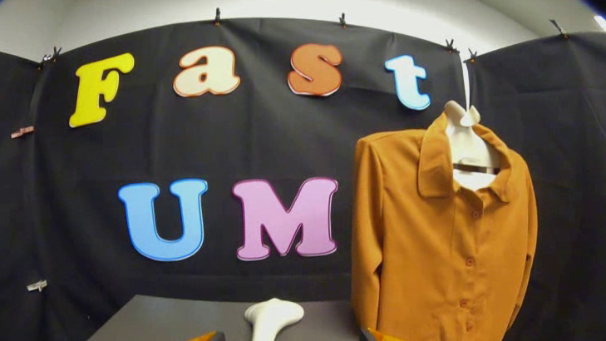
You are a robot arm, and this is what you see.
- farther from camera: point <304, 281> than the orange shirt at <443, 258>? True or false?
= True
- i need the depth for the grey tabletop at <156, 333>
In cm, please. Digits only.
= 37.0
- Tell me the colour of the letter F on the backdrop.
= The letter F is yellow.
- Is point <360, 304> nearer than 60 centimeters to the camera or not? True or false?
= True
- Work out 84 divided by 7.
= 12
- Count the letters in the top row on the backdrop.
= Four letters
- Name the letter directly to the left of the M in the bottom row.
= The letter U
